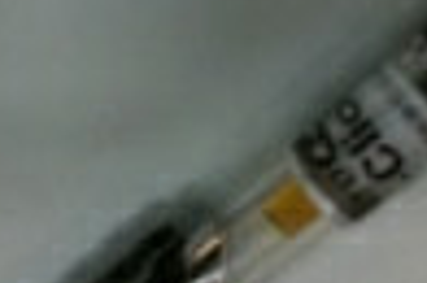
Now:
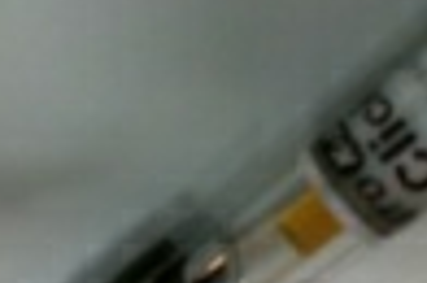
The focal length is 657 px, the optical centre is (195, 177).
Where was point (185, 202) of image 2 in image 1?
[183, 192]
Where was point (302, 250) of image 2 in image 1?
[286, 232]
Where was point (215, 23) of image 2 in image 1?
[211, 37]
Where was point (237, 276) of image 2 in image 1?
[230, 255]
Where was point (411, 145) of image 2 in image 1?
[376, 141]
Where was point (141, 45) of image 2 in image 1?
[147, 56]
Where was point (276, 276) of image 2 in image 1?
[263, 255]
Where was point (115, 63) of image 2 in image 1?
[124, 70]
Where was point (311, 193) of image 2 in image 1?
[293, 183]
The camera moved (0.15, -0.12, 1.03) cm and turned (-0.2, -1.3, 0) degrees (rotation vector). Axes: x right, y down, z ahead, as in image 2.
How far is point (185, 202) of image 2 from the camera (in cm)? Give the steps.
In image 1: (183, 192)
Lens distortion: small
With the camera's turn undone = (183, 192) rotated by (0.2, 1.3, 0) degrees = (198, 190)
Parallax in x = 198 - 185 = 13 px
Pixels from centre = 198 - 195 = 3 px
Depth = (focal length * move right - pixels from centre * move ahead) / parallax = (657 * 0.15 - 3 * 1.03) / 13 = (98.55 - 3.09) / 13 = 95.46 / 13 = 7.3 cm
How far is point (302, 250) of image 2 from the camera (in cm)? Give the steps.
In image 1: (286, 232)
Lens distortion: small
With the camera's turn undone = (286, 232) rotated by (0.2, 1.3, 0) degrees = (301, 230)
Parallax in y = 230 - 250 = -20 px
Pixels from centre = 230 - 177 = 53 px
Depth = (focal length * move down - pixels from centre * move ahead) / parallax = (657 * (-0.12) - 53 * 1.03) / (-20) = (-78.84 - 54.59) / (-20) = -133.43 / (-20) = 6.7 cm
